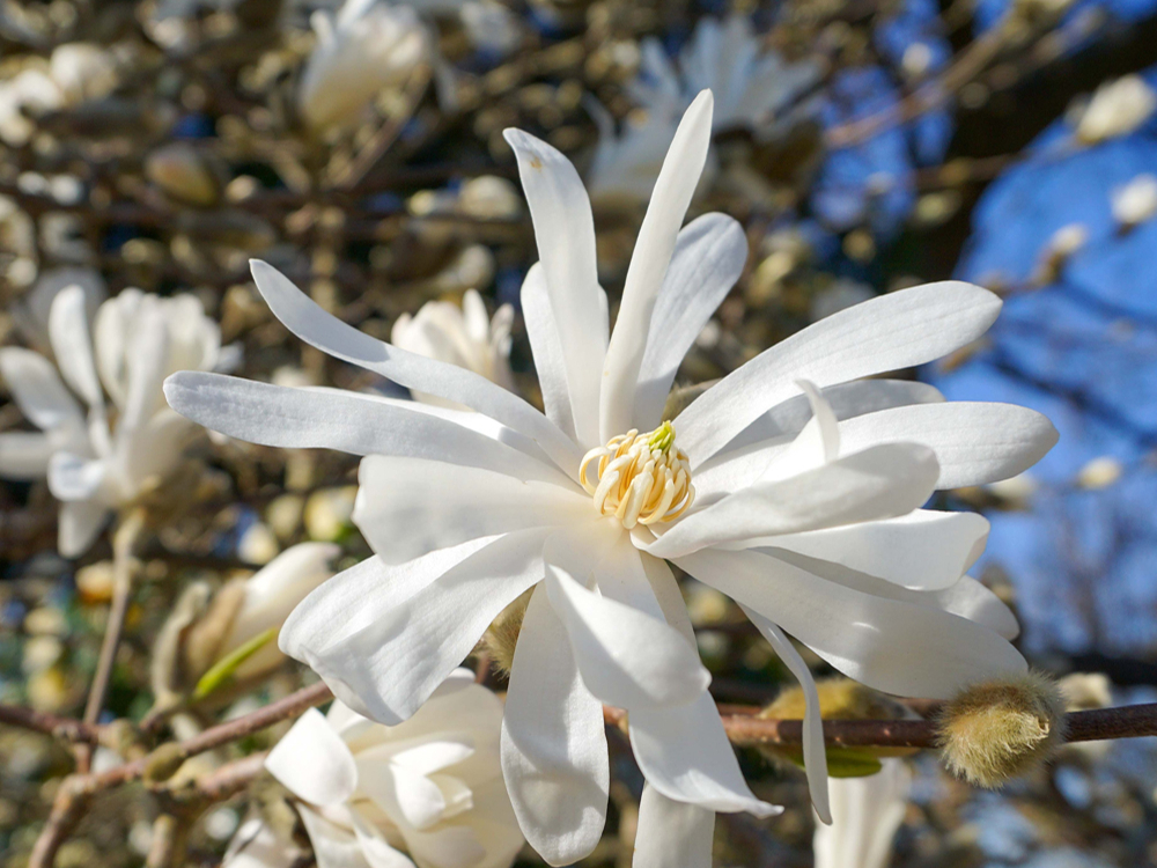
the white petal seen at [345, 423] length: 4.3 cm
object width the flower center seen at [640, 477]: 1.3 cm
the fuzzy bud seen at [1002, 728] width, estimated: 1.0 cm
